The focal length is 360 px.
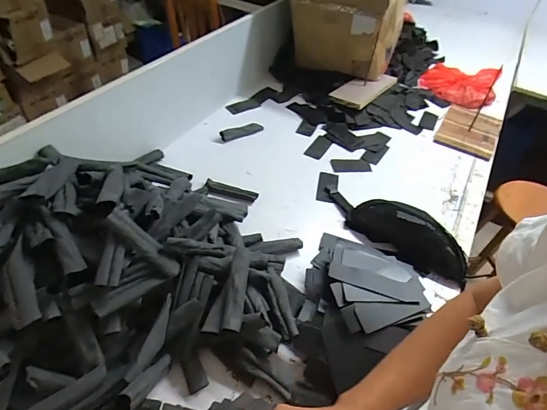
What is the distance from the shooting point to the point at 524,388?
0.760 ft

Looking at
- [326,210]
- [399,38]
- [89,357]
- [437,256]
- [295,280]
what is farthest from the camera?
[399,38]

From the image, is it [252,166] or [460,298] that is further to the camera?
[252,166]

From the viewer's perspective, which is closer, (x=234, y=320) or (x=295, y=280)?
(x=234, y=320)

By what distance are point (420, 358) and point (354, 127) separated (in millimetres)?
948

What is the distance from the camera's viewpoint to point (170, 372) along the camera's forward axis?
64.9 centimetres

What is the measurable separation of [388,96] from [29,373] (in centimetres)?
134.0

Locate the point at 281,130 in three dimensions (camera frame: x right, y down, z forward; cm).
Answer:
(2.6, -25.5, 124.1)

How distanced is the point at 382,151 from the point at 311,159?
249 mm

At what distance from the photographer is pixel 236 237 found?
846mm

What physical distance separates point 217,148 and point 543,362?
102.2cm

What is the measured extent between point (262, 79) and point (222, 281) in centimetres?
103.4

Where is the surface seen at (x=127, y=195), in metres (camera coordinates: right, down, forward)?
(-0.273, -0.018, 0.679)

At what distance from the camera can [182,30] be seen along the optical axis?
2072 mm

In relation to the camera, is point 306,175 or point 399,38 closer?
point 306,175

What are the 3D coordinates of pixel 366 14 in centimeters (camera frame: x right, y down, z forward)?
(31.4, -63.9, 122.4)

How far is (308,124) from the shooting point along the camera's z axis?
1264 mm

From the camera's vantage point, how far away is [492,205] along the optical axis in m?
1.399

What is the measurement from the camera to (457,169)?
1.155 meters

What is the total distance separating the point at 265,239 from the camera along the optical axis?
34.36 inches

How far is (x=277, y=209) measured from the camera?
37.80 inches

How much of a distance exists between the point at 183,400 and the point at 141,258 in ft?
0.849

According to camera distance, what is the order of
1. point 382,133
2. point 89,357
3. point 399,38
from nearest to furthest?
point 89,357
point 382,133
point 399,38
